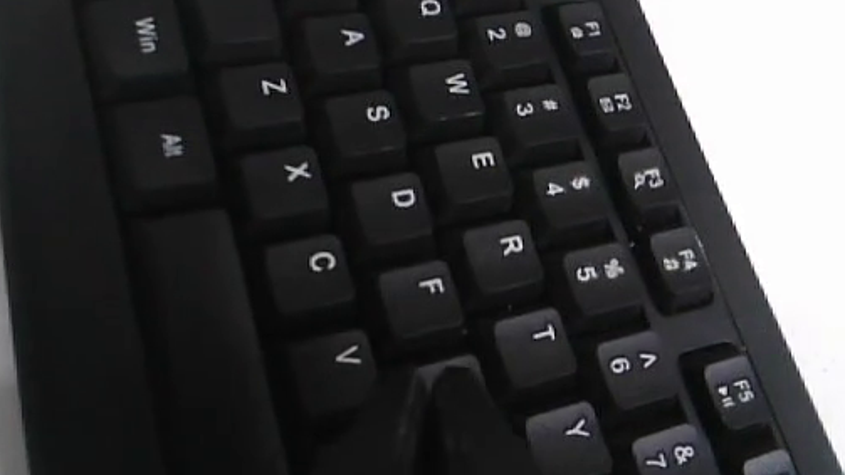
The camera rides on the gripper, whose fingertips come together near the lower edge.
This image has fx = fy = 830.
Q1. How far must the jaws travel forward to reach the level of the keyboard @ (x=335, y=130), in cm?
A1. About 6.2 centimetres along the axis.

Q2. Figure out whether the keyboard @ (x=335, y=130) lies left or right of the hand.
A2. Pretty sure it's left.

